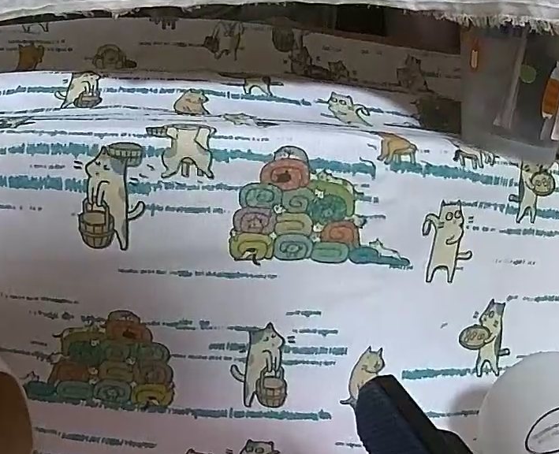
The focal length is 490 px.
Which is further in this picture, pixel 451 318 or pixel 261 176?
pixel 451 318

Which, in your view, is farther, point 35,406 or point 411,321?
point 411,321

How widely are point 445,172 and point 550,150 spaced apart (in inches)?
3.39

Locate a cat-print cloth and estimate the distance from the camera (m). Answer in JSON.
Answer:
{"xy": [196, 258], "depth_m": 0.251}

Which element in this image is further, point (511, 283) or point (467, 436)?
point (511, 283)

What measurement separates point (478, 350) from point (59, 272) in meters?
0.27

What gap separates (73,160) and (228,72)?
186 millimetres

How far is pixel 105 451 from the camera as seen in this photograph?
214 millimetres

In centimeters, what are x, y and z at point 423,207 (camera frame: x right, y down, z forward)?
(8.5, -1.1, 27.3)

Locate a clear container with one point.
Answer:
(512, 99)

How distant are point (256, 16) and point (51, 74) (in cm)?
17.5

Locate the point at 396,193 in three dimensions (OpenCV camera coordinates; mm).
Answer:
(67, -19, 267)

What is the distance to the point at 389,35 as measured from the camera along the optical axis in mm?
412

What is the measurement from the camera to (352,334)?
0.936 ft

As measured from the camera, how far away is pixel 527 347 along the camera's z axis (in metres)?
0.32

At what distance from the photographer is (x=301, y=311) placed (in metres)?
0.28

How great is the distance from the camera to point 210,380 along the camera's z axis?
271 millimetres

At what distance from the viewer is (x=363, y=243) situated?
0.892 ft

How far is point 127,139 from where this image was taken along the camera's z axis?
0.23 m
